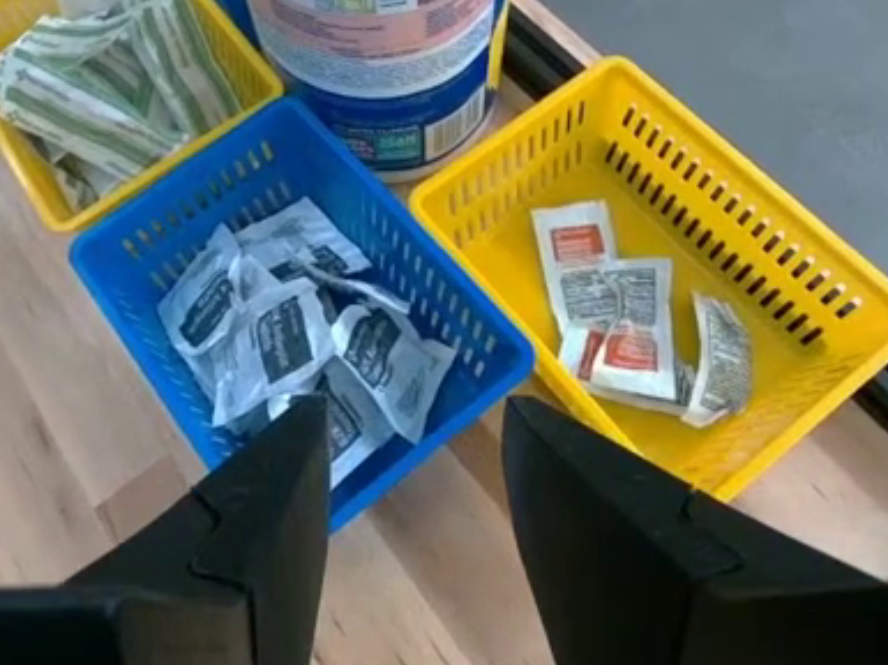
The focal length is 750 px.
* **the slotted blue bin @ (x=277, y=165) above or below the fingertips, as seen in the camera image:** above
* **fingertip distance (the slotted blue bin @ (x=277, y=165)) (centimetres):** 23.8
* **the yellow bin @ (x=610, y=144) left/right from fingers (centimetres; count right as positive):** 10.3
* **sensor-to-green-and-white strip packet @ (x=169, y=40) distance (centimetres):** 34.4
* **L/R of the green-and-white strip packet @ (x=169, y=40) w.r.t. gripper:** left
